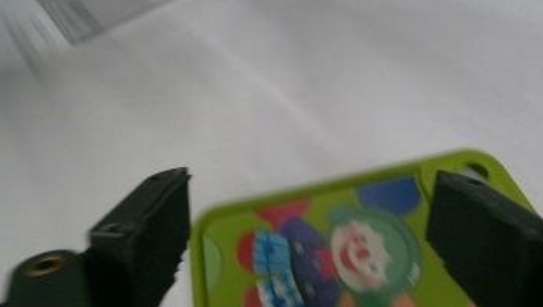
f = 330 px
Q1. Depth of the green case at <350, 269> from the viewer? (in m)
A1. 0.135 m

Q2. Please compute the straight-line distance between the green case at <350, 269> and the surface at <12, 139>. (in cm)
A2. 22.6 cm

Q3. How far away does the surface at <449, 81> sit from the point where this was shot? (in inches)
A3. 8.1 in

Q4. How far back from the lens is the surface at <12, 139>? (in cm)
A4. 21.8 cm

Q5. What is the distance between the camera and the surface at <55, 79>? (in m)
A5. 0.251 m

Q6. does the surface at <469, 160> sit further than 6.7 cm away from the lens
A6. yep

